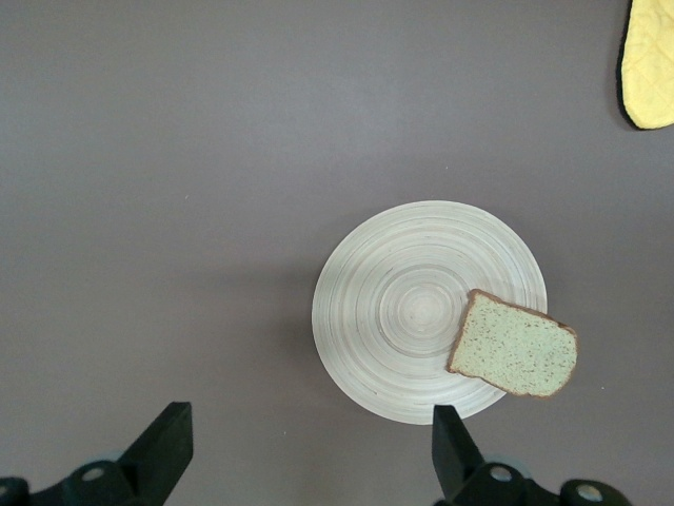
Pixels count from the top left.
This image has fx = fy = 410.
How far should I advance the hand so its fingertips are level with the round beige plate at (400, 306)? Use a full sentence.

The round beige plate lies ahead of the gripper tips, along the gripper axis, by 376 millimeters.

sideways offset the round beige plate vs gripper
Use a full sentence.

The TCP must translate sideways to align with the round beige plate, by 90 millimeters right.

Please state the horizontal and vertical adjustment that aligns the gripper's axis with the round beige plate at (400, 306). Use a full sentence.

Aligning the claw with the round beige plate at (400, 306) in the gripper frame takes 90 millimeters right and 35 millimeters down.

